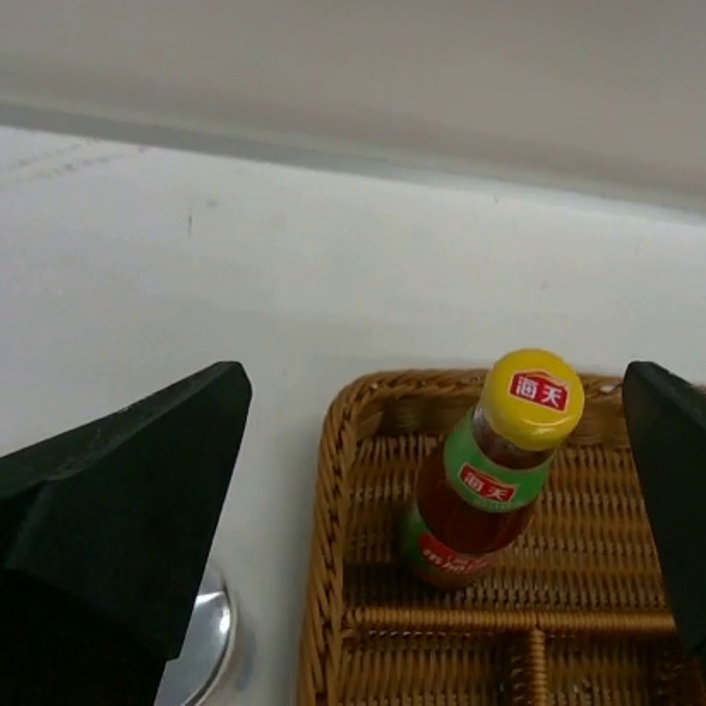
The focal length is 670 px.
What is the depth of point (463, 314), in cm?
46.3
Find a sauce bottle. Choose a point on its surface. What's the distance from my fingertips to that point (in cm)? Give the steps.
Where the fingertips would meet: at (432, 379), depth ≈ 14.9 cm
Sauce bottle: at (484, 478), depth ≈ 24.2 cm
Ahead = object depth - fingertip depth = 24.2 - 14.9 = 9.3 cm
Right of the fingertips ≈ 1.6 cm
Down from the fingertips ≈ 4.7 cm
Total distance = sqrt(ahead^2 + right^2 + down^2) = sqrt(9.3^2 + 1.6^2 + 4.7^2) = 10.5 cm
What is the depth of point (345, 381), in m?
0.419
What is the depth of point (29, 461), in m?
0.090
